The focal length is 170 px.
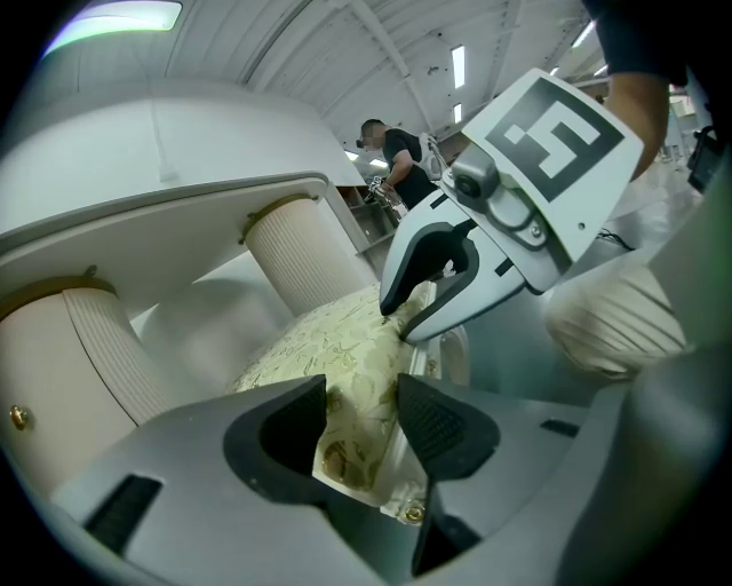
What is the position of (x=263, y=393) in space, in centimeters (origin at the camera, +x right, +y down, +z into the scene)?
(-4.6, 4.7, 6.6)

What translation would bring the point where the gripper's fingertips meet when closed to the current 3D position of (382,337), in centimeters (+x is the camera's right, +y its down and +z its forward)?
(0.7, -1.6, 2.7)

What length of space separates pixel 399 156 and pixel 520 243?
4.212ft

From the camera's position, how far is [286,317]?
0.82 meters

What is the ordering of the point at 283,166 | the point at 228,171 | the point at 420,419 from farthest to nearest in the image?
the point at 283,166 → the point at 228,171 → the point at 420,419

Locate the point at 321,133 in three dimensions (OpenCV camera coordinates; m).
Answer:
(-0.505, -1.882, 1.596)

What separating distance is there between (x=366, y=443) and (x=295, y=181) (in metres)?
0.55

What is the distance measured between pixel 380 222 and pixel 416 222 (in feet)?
5.97

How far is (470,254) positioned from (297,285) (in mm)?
484

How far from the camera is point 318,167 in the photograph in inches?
53.02

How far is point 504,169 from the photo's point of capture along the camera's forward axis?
63 millimetres

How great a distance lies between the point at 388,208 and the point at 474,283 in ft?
6.61

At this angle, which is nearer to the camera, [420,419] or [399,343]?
[420,419]

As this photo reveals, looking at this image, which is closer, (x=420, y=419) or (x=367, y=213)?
(x=420, y=419)

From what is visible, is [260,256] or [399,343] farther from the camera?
[260,256]

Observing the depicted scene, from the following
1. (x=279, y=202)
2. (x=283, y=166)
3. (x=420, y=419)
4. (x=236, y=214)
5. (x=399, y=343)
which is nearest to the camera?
(x=420, y=419)

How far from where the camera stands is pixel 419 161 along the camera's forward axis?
1022 millimetres

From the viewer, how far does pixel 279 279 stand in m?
0.50

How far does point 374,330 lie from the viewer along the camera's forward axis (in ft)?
0.49

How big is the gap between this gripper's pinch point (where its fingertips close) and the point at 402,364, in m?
0.02

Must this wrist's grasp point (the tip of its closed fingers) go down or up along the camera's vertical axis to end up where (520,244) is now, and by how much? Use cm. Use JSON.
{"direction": "up", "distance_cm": 8.0}

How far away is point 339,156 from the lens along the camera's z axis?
1.71 meters

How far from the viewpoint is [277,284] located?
1.700 ft

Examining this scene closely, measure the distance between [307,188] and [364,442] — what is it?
602 millimetres

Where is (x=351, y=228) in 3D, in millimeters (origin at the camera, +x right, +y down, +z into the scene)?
(-106, -523, 1377)

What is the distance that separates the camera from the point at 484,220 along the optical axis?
0.298ft

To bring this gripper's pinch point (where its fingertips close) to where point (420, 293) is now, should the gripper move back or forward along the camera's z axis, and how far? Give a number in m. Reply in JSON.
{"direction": "forward", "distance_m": 0.083}
